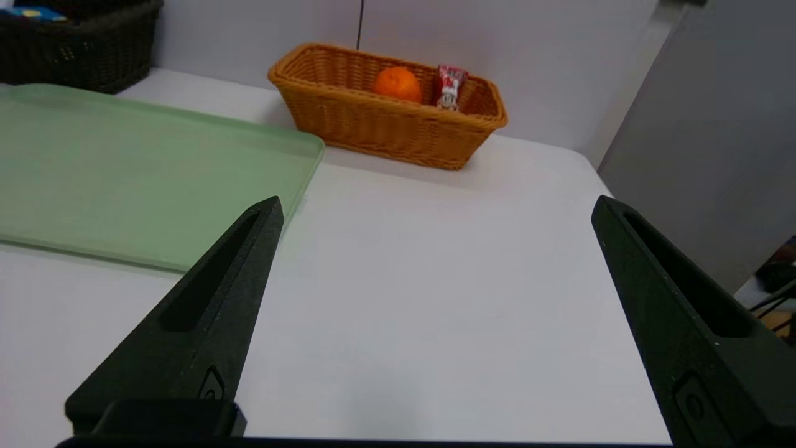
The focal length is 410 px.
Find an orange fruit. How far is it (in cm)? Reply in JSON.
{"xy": [396, 84], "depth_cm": 54.1}
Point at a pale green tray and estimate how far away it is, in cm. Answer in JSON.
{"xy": [134, 176], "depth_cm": 40.0}
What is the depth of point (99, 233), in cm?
33.1
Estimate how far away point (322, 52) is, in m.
0.59
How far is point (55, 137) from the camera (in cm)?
42.7
